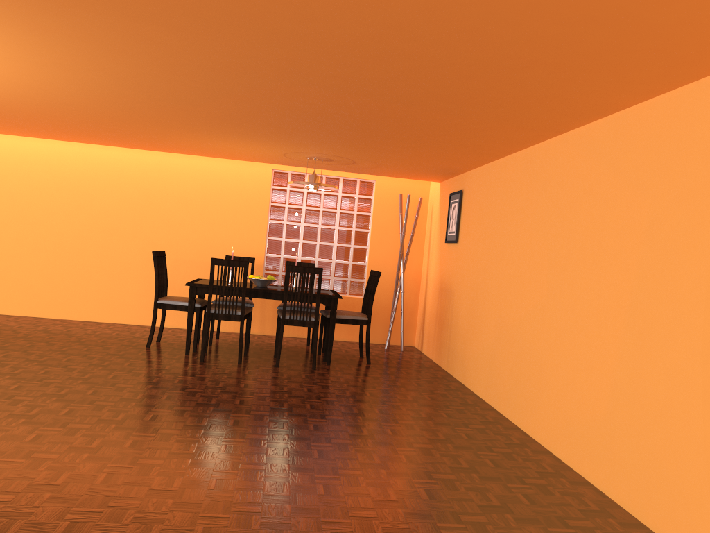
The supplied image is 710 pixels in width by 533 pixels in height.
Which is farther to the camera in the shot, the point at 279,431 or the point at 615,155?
the point at 279,431

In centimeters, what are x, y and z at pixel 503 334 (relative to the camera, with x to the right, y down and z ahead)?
(98, 45, 406)

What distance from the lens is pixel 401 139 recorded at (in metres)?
4.06

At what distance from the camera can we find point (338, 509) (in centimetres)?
227

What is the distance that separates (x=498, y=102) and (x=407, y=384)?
7.86ft

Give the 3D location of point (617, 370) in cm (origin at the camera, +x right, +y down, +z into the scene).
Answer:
(114, 45, 268)

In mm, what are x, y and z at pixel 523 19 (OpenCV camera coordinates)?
(523, -764, 1906)

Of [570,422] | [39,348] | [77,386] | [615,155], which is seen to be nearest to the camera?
[615,155]

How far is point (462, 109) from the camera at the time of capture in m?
3.10

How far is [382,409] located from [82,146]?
4.24m

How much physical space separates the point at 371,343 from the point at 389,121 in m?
3.40

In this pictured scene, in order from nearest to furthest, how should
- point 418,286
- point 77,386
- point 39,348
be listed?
1. point 77,386
2. point 39,348
3. point 418,286

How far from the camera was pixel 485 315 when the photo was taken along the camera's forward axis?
4.43 metres

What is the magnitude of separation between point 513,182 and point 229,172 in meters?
3.22

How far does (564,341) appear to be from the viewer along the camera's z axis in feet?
10.5

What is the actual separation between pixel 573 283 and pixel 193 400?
2218 millimetres

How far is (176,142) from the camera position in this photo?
5134mm

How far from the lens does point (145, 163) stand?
6193 millimetres

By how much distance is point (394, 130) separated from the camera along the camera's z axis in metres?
3.79

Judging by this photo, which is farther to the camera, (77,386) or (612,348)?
(77,386)

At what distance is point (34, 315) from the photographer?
20.1 feet

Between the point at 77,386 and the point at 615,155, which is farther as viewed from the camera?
the point at 77,386

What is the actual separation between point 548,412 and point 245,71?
2324mm
